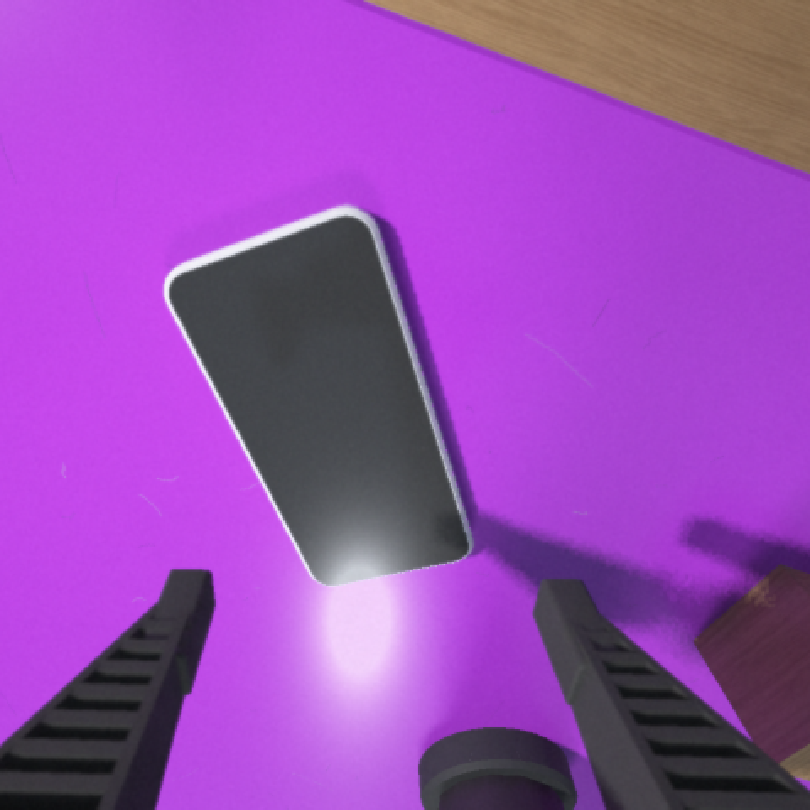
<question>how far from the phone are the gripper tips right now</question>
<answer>About 76 mm</answer>
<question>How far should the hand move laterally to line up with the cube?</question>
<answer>Right: 172 mm</answer>
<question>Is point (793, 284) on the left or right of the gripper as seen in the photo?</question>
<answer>Right</answer>
